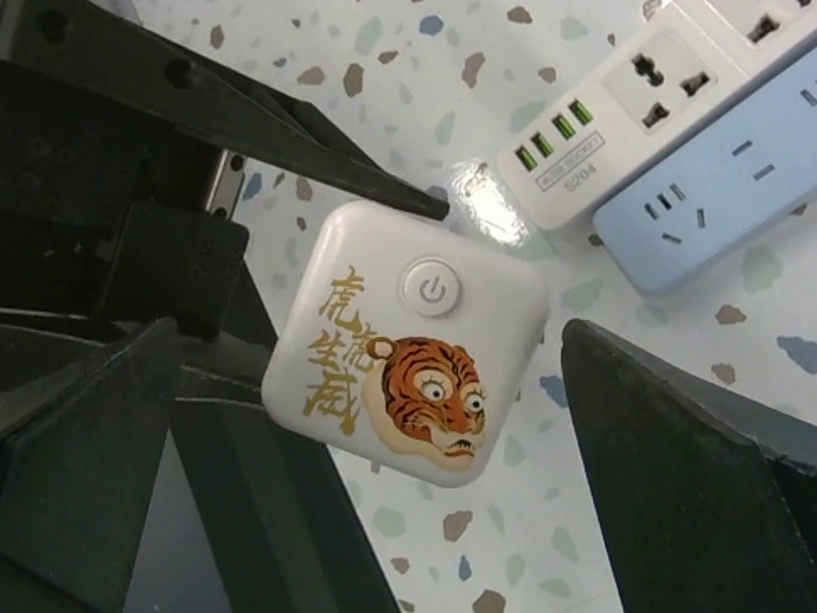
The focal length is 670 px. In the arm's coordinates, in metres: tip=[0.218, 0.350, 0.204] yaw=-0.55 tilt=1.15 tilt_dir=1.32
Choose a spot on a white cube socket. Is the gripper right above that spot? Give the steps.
White cube socket: at (405, 347)
Going straight down, the gripper lands at: (369, 335)
Gap right in the image: about 0.007 m
Gap up in the image: about -0.003 m
Image right, in the arm's axes = (cos(yaw), sin(yaw)) = (cos(-0.55), sin(-0.55)) = (0.853, -0.523)
Image up, in the arm's axes = (-sin(yaw), cos(yaw)) = (0.523, 0.853)
Move = gap right * image right + gap up * image up = 0.007 * (0.853, -0.523) + (-0.003) * (0.523, 0.853) = (0.004, -0.006) m
Target = tip + move = (0.218, 0.350) + (0.004, -0.006) = (0.222, 0.344) m
Distance to move = sqrt(0.004^2 + (-0.006)^2) = 0.007 m
Lined up (within 0.02 m)? 0.007 < 0.02, so yes
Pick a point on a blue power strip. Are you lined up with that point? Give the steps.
Blue power strip: at (767, 177)
Going straight down, the gripper lands at: (369, 335)
Gap right in the image: about 0.075 m
Gap up in the image: about 0.066 m
Image right, in the arm's axes = (cos(yaw), sin(yaw)) = (cos(-0.55), sin(-0.55)) = (0.853, -0.523)
Image up, in the arm's axes = (-sin(yaw), cos(yaw)) = (0.523, 0.853)
Move = gap right * image right + gap up * image up = 0.075 * (0.853, -0.523) + 0.066 * (0.523, 0.853) = (0.098, 0.017) m
Target = tip + move = (0.218, 0.350) + (0.098, 0.017) = (0.316, 0.367) m
Distance to move = sqrt(0.098^2 + 0.017^2) = 0.099 m
Lined up (within 0.02 m)? 0.099 >= 0.02, so no
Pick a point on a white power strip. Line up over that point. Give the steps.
White power strip: at (683, 63)
Going straight down, the gripper lands at: (369, 335)
Gap right in the image: about 0.051 m
Gap up in the image: about 0.117 m
Image right, in the arm's axes = (cos(yaw), sin(yaw)) = (cos(-0.55), sin(-0.55)) = (0.853, -0.523)
Image up, in the arm's axes = (-sin(yaw), cos(yaw)) = (0.523, 0.853)
Move = gap right * image right + gap up * image up = 0.051 * (0.853, -0.523) + 0.117 * (0.523, 0.853) = (0.105, 0.073) m
Target = tip + move = (0.218, 0.350) + (0.105, 0.073) = (0.323, 0.423) m
Distance to move = sqrt(0.105^2 + 0.073^2) = 0.128 m
Already lined up (within 0.02 m)? 0.128 >= 0.02, so no
